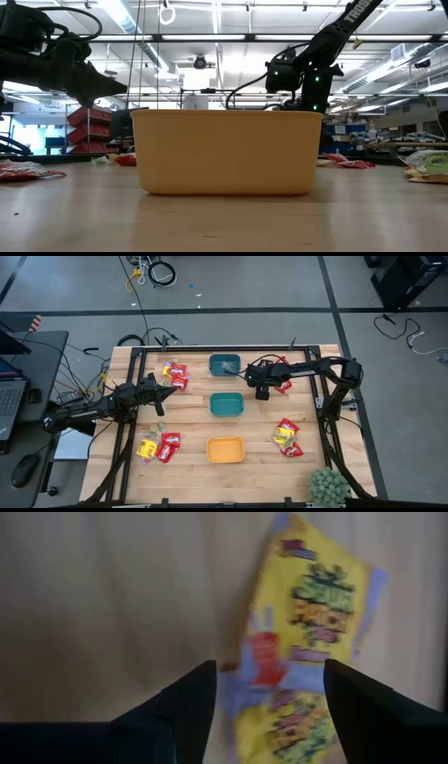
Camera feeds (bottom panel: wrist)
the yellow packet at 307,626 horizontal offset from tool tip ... right by 2.3 cm
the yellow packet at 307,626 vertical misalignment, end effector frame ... up by 1.2 cm
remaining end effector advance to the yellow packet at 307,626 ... 2.1 cm
